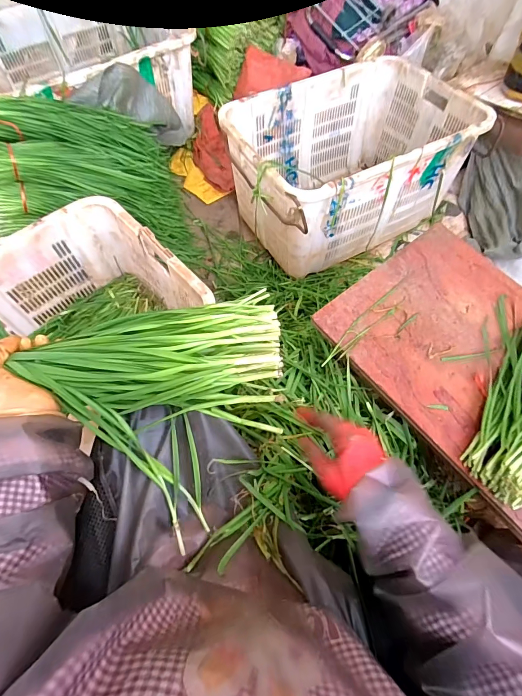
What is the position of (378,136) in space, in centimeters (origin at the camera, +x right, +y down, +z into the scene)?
(46.4, -83.2, 138.4)

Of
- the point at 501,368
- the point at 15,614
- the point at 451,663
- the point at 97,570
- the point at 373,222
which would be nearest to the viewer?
the point at 15,614

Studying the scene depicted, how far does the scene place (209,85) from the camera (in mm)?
1543

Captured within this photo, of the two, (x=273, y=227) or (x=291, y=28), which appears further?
(x=291, y=28)

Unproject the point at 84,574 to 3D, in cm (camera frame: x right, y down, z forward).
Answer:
(-18.1, 23.3, 36.1)

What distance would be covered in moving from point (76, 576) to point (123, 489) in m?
0.090

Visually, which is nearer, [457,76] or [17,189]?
[17,189]

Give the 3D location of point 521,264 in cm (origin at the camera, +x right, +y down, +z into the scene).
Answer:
(84.4, -27.0, 113.9)

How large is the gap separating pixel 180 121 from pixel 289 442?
135.7 centimetres

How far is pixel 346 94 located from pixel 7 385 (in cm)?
137.2

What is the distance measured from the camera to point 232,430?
48.2 cm

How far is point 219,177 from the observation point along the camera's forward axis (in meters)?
1.341

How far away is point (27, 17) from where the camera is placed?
3.994 ft

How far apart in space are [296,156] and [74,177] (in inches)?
29.71

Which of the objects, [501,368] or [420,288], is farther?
[420,288]

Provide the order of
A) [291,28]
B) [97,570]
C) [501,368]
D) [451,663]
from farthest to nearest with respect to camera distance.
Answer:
[291,28], [501,368], [97,570], [451,663]

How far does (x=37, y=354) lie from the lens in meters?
0.380

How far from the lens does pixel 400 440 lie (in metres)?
0.600

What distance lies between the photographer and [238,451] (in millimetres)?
479

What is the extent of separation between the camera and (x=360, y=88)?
1232 millimetres

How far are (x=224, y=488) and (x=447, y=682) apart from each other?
11.33 inches

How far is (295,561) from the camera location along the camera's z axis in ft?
1.376

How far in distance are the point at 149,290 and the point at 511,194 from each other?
4.198ft
